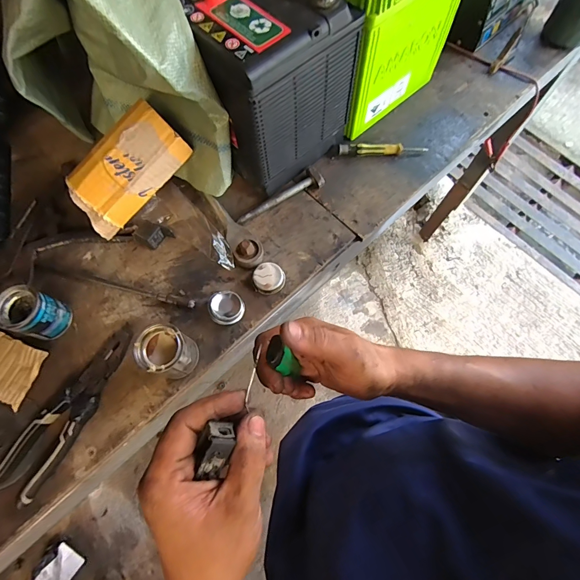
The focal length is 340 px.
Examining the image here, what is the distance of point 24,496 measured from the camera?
1.215 ft

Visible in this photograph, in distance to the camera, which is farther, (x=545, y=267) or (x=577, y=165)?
(x=577, y=165)

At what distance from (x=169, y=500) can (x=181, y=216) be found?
1.222 ft

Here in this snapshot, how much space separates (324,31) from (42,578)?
66.40 inches

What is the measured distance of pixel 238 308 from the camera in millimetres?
448

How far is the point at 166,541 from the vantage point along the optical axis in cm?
20.3

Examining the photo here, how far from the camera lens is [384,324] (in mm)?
1463

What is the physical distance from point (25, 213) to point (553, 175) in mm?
1842

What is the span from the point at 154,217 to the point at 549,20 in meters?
0.770

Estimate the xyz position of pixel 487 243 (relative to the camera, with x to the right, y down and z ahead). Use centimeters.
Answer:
(79.2, -18.8, 137.3)

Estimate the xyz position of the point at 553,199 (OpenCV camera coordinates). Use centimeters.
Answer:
(109.9, -37.7, 143.3)

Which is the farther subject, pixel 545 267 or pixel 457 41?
pixel 545 267

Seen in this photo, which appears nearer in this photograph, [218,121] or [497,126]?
[218,121]

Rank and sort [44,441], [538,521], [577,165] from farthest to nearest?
[577,165] → [44,441] → [538,521]

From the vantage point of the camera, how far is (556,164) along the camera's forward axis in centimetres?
147.4

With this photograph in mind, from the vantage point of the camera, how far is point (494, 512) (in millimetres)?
226

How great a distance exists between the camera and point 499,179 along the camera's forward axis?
4.802 ft

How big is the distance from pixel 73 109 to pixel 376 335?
1.251m

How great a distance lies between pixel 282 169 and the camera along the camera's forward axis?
0.481m

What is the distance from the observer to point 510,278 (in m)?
1.347

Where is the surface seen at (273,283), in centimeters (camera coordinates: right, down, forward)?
(-2.2, -0.9, 45.8)

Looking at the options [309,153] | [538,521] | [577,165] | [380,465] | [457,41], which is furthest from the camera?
[577,165]

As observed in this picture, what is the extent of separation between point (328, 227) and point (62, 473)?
1.483ft
